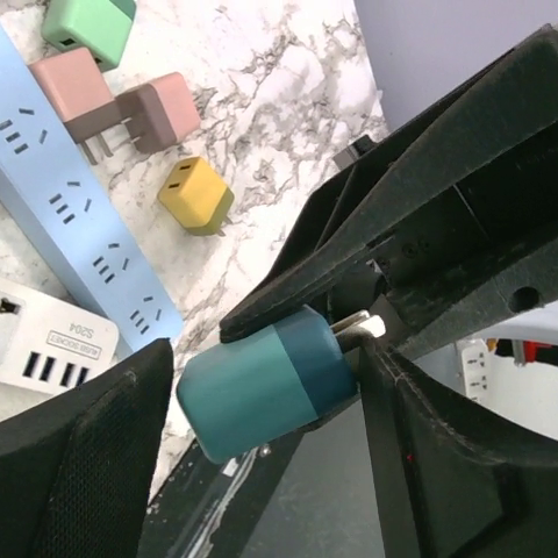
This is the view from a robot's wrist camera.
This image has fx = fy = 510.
Input: Which wording, farther from or closer to, turns 'the yellow plug seen at (194, 197) is ___ the lens than the teal plug seen at (270, 380)' into a correct statement?
Output: farther from
Input: If rows were numbered upward starting from the bottom edge, which of the teal plug seen at (270, 380) or the yellow plug seen at (194, 197) would be in a higher-numbered row?
Output: the yellow plug
Input: If the camera may only move in a straight line, which of the yellow plug seen at (194, 197) or the teal plug seen at (270, 380) is the longer trip to bump?
Output: the yellow plug
Input: To lose sight of the yellow plug seen at (194, 197) as quickly as possible by panning, which way should the camera go, left or right?
Output: right
